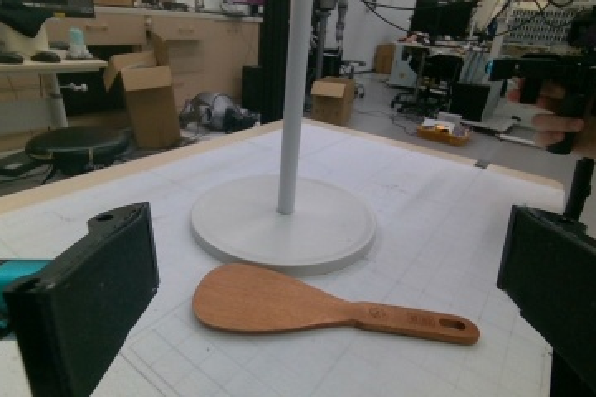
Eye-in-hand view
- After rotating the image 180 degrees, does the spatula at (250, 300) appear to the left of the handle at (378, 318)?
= no
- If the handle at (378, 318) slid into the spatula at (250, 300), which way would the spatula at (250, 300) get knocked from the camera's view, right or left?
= left
